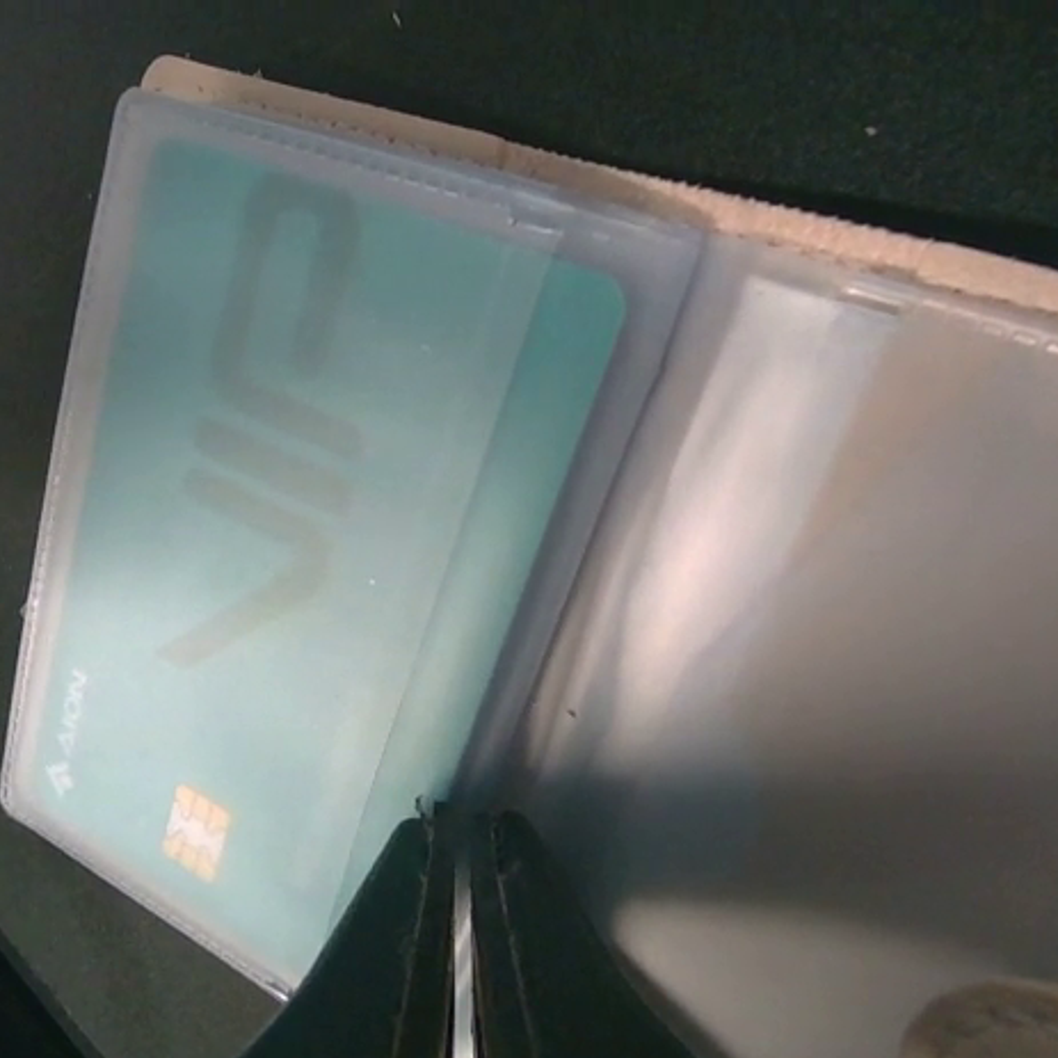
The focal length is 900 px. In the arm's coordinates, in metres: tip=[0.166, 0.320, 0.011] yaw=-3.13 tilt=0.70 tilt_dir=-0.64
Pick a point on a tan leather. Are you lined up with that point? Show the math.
Tan leather: at (992, 1038)
Where the gripper would land, going straight down: (464, 862)
Gap right in the picture: about 0.048 m
Gap up in the picture: about -0.004 m
Picture right, in the arm's axes = (cos(yaw), sin(yaw)) = (cos(-3.13), sin(-3.13)) = (-1.000, -0.012)
Picture up, in the arm's axes = (-sin(yaw), cos(yaw)) = (0.012, -1.000)
Move = gap right * picture right + gap up * picture up = 0.048 * (-1.000, -0.012) + (-0.004) * (0.012, -1.000) = (-0.048, 0.003) m
Target = tip + move = (0.166, 0.320) + (-0.048, 0.003) = (0.118, 0.323) m
Distance to move = sqrt((-0.048)^2 + 0.003^2) = 0.048 m
Lined up (within 0.02 m)? 0.048 >= 0.02, so no
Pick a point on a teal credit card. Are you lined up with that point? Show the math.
Teal credit card: at (334, 389)
Where the gripper would land, going straight down: (464, 862)
Gap right in the picture: about -0.013 m
Gap up in the picture: about 0.051 m
Picture right, in the arm's axes = (cos(yaw), sin(yaw)) = (cos(-3.13), sin(-3.13)) = (-1.000, -0.012)
Picture up, in the arm's axes = (-sin(yaw), cos(yaw)) = (0.012, -1.000)
Move = gap right * picture right + gap up * picture up = -0.013 * (-1.000, -0.012) + 0.051 * (0.012, -1.000) = (0.014, -0.051) m
Target = tip + move = (0.166, 0.320) + (0.014, -0.051) = (0.180, 0.269) m
Distance to move = sqrt(0.014^2 + (-0.051)^2) = 0.053 m
Lined up (within 0.02 m)? 0.053 >= 0.02, so no
